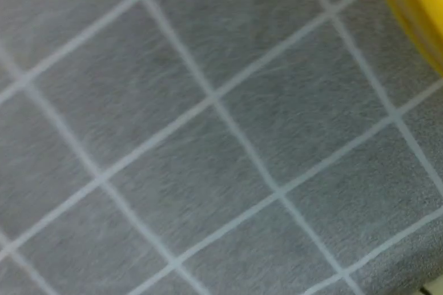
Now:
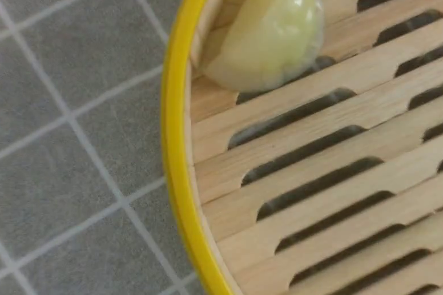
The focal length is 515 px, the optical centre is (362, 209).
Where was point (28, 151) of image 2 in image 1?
out of view
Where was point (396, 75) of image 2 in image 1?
out of view
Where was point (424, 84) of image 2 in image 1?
out of view
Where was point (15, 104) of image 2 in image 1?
out of view
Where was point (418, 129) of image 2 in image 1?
out of view
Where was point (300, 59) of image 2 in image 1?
out of view
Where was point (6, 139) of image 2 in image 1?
out of view
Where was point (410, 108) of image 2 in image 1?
out of view
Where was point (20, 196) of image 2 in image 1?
out of view
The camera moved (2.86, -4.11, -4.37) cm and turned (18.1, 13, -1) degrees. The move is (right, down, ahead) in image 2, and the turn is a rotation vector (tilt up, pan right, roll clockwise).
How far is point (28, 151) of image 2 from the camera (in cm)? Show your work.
Same point in image 1: out of view, so can't triangulate
Depth by eye ≈ 20.0 cm
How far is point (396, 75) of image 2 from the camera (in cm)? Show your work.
Same point in image 1: out of view, so can't triangulate
Depth by eye ≈ 21.4 cm
